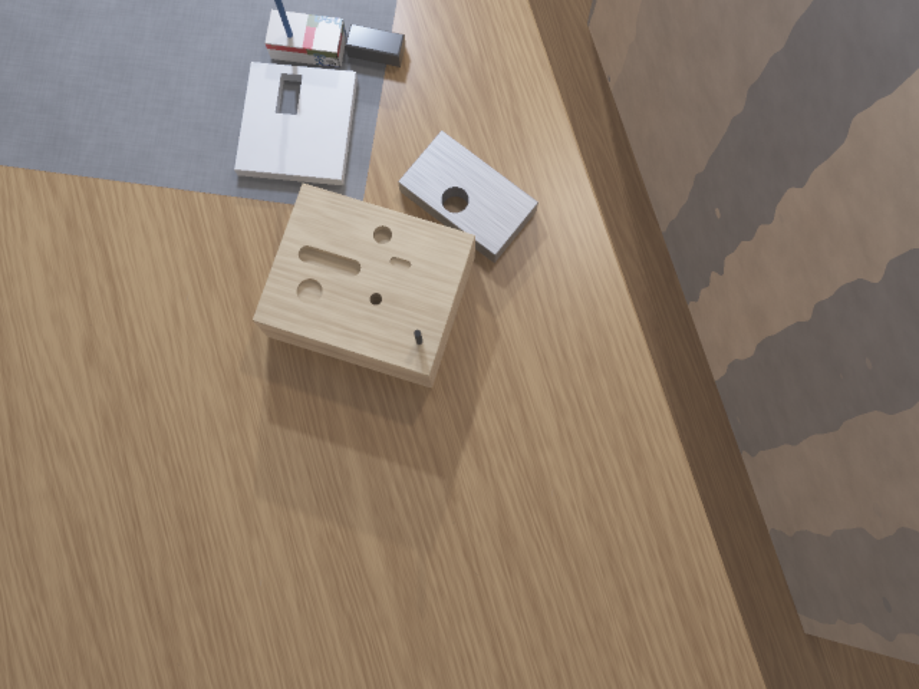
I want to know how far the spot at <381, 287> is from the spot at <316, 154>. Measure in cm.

14.6

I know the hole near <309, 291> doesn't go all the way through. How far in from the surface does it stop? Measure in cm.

0.5

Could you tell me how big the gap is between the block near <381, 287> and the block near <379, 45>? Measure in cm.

13.7

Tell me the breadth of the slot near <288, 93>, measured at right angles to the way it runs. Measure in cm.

1.8

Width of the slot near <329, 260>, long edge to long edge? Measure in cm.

1.3

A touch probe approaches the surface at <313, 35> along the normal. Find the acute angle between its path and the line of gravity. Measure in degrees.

0

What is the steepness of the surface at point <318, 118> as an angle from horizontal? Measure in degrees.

0

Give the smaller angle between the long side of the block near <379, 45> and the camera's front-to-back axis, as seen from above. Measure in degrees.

76

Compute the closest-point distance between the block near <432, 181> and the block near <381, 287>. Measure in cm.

0.6

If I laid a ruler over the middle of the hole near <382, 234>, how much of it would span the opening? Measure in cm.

1.5

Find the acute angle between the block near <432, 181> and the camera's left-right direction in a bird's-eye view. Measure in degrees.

38

